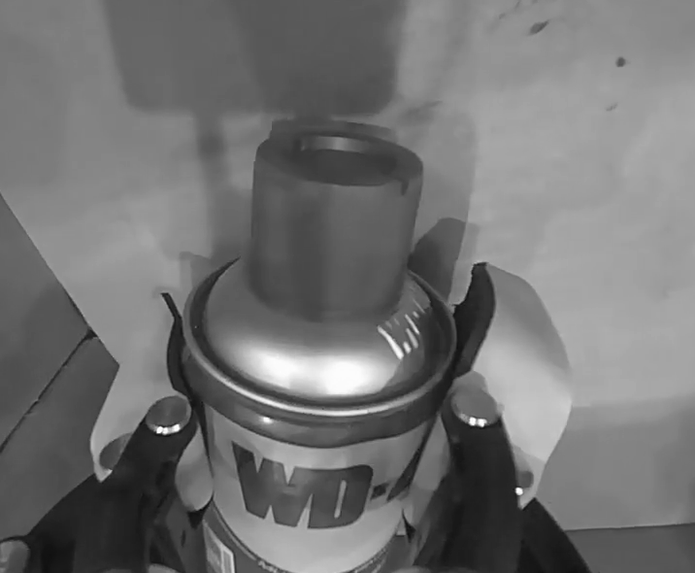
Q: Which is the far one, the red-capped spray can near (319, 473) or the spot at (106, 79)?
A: spot at (106, 79)
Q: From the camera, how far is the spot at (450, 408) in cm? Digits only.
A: 8.8
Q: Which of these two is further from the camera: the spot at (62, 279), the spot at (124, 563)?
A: spot at (62, 279)
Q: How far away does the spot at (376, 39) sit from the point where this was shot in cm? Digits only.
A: 10.5
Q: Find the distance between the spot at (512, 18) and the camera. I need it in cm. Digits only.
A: 10.1
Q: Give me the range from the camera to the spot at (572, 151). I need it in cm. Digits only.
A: 11.6
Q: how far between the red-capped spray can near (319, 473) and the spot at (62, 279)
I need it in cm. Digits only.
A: 11.4
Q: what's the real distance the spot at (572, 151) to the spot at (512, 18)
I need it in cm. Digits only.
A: 3.5
